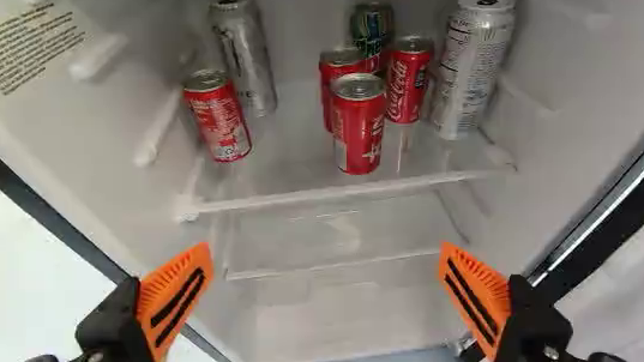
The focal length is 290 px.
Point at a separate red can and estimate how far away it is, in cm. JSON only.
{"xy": [217, 116], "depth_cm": 32.8}
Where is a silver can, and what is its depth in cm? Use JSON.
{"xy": [244, 54], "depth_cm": 37.2}
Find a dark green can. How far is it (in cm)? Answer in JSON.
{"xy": [369, 29], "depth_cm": 41.0}
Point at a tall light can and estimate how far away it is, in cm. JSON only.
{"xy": [475, 66], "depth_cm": 30.5}
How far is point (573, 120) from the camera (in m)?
0.255
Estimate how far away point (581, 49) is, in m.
0.236
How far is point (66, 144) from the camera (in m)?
0.189
